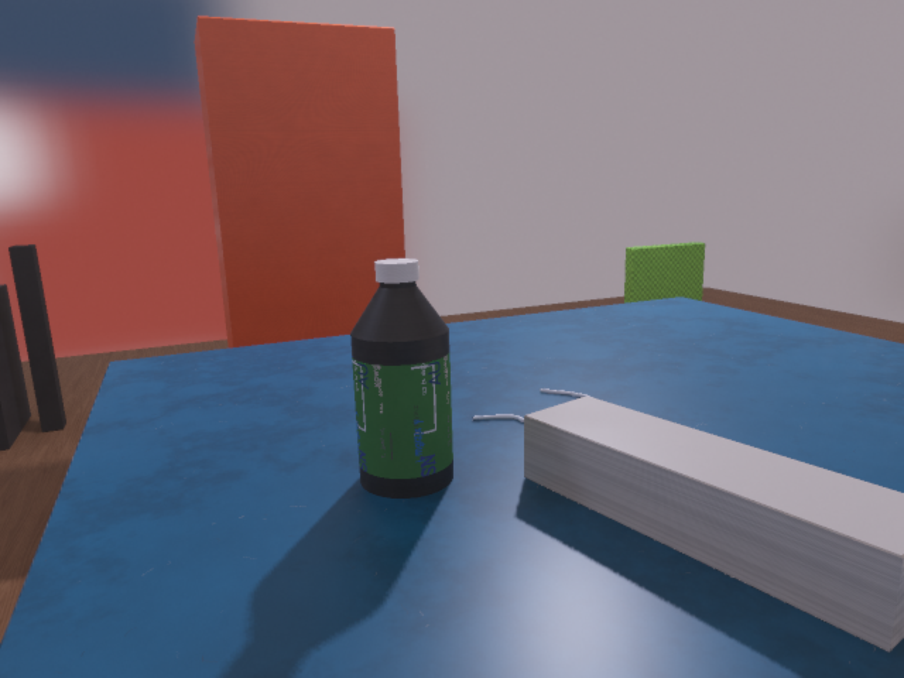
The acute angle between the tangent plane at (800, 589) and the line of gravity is 0°.
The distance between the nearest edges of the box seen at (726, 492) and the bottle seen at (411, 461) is 5 cm.
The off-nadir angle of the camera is 77°.
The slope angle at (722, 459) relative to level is 0°.
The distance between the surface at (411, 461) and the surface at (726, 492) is 20 cm.
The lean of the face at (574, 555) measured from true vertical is 90°.
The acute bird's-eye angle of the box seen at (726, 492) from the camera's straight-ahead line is 37°.
